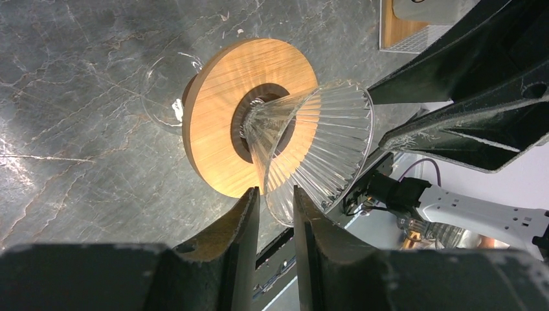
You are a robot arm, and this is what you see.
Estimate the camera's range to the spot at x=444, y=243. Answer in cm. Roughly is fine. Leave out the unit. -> 83
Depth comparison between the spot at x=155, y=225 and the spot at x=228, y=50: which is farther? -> spot at x=155, y=225
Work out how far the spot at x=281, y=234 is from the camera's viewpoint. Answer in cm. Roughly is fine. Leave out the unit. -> 53
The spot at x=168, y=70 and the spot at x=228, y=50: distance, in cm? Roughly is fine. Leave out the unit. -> 15
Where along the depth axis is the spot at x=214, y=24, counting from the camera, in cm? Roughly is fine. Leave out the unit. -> 30
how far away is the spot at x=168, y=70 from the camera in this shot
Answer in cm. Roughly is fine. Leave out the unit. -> 29
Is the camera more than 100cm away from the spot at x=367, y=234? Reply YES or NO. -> NO
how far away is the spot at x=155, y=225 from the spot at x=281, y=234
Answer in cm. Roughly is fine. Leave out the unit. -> 25
